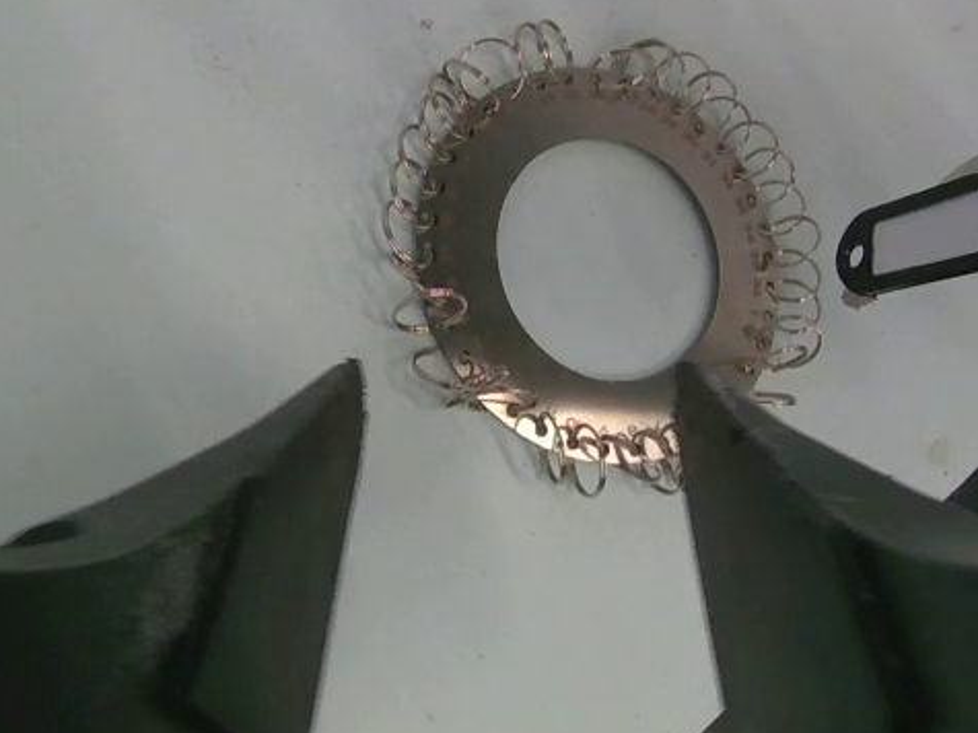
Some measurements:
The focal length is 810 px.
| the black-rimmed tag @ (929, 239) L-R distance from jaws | 9.3 cm right. |
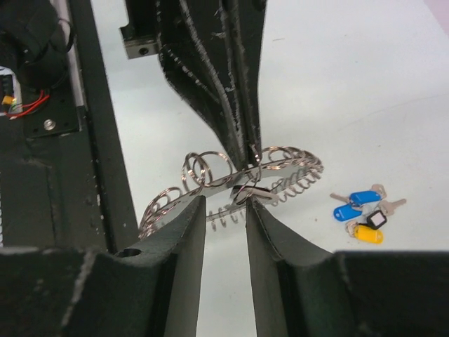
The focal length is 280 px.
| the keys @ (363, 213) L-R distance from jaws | 21.0 cm right. |
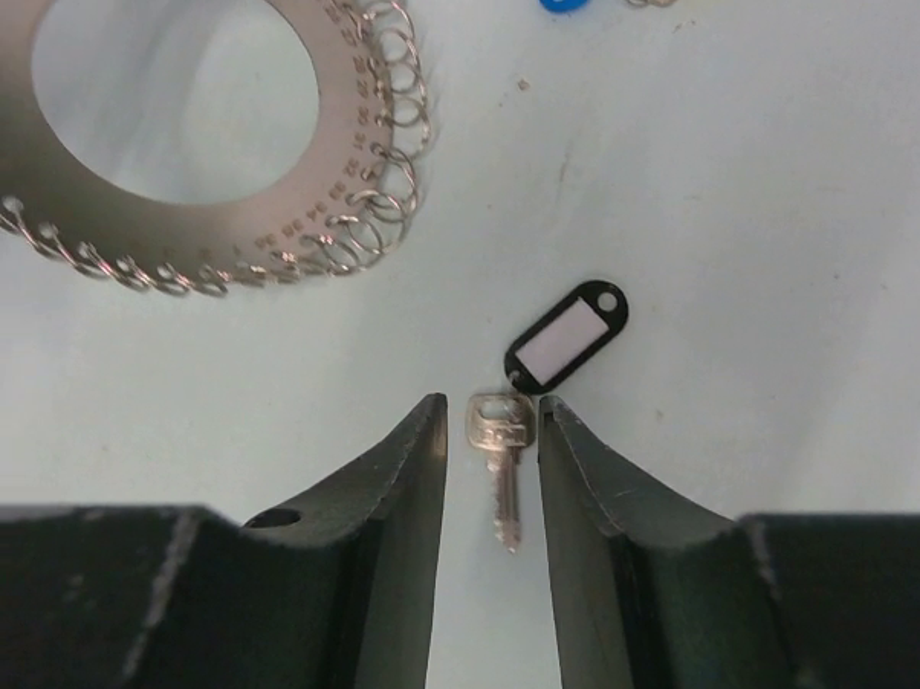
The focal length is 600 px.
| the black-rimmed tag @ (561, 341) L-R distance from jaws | 2.3 cm right. |
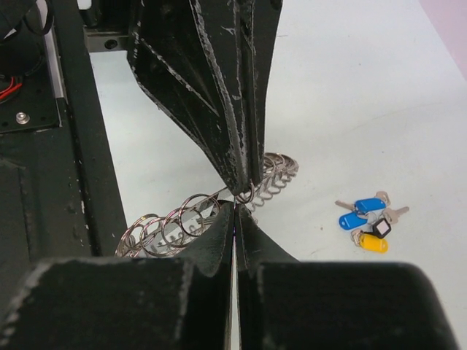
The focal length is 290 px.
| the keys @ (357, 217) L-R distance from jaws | 17.7 cm right. |
